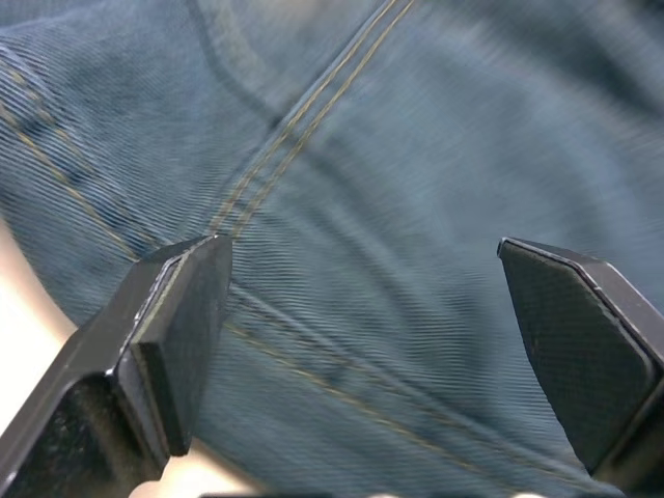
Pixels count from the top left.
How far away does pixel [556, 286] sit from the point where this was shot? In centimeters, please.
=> Seen from the camera, pixel [556, 286] lies at a depth of 7.8 centimeters.
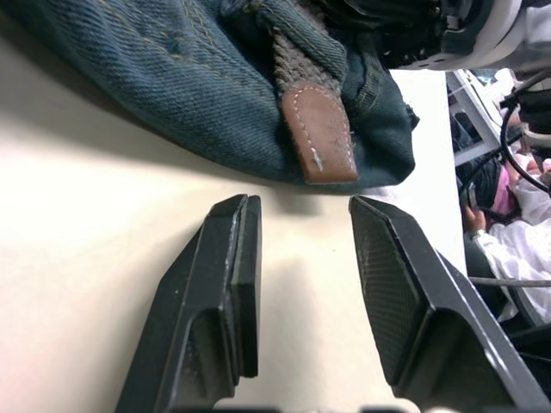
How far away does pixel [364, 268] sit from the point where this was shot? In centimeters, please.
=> Seen from the camera, pixel [364, 268] lies at a depth of 8.8 centimeters.
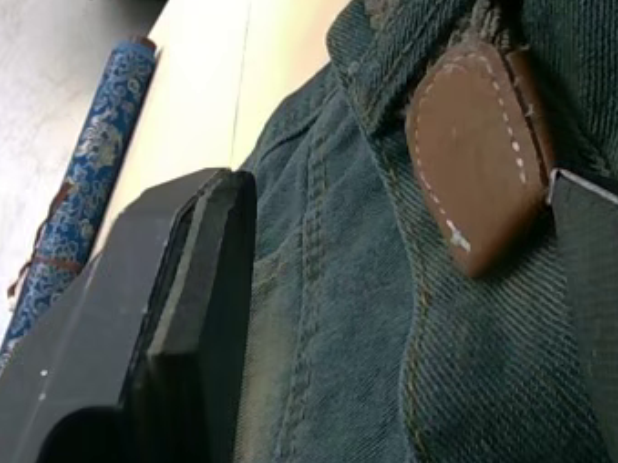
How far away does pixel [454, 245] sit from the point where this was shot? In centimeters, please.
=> Seen from the camera, pixel [454, 245] lies at a depth of 11.1 centimeters.
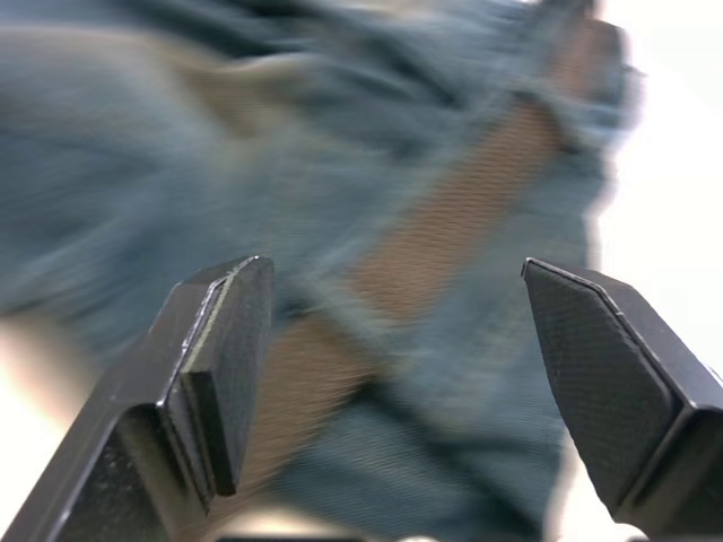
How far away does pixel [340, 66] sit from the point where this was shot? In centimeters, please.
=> Seen from the camera, pixel [340, 66] lies at a depth of 22.2 centimeters.
